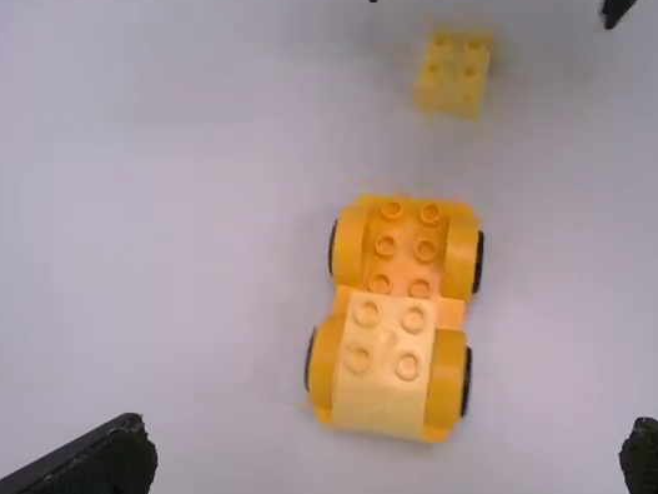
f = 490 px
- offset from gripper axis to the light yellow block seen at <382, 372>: 1 mm left; 31 mm down.
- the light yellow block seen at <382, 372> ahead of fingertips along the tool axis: 62 mm.
